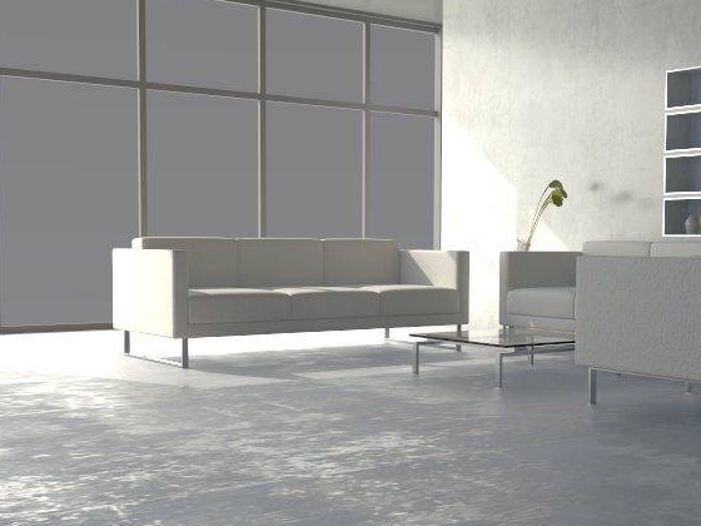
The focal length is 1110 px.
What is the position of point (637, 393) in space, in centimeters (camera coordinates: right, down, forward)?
(123, 56, 464)

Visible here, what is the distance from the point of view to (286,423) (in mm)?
3928

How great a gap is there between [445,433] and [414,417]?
0.36 m

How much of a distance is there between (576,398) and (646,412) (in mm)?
426

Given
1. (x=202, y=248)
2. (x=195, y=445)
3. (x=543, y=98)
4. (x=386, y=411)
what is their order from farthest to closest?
(x=543, y=98) → (x=202, y=248) → (x=386, y=411) → (x=195, y=445)

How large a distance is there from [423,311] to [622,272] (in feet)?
7.80

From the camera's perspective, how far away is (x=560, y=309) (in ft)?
20.0

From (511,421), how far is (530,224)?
3759mm

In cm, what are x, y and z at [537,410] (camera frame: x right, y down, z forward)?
(72, 57, 420)

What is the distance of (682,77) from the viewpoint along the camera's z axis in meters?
6.59

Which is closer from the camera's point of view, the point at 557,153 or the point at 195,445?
the point at 195,445

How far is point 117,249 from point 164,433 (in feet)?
8.62

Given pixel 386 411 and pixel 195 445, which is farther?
pixel 386 411

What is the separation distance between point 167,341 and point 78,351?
0.75m

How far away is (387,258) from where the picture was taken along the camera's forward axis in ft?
23.0

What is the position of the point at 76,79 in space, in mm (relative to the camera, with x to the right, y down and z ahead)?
(-1866, -1256, 7946)

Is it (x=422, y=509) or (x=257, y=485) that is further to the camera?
(x=257, y=485)

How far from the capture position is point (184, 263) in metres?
5.63

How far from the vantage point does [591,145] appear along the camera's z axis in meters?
7.05

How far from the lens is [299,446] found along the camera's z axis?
3.49 meters

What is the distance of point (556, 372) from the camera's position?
542 centimetres

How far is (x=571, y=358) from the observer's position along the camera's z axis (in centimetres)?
607

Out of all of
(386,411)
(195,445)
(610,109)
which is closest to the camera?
(195,445)
